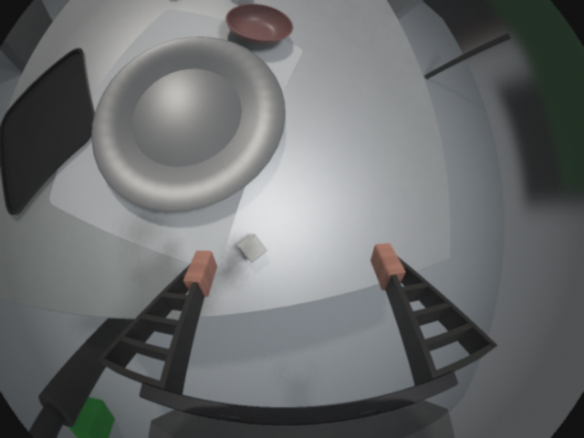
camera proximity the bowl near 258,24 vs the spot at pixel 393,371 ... bowl near 258,24
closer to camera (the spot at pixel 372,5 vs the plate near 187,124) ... plate near 187,124
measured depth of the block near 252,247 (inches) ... 8.8
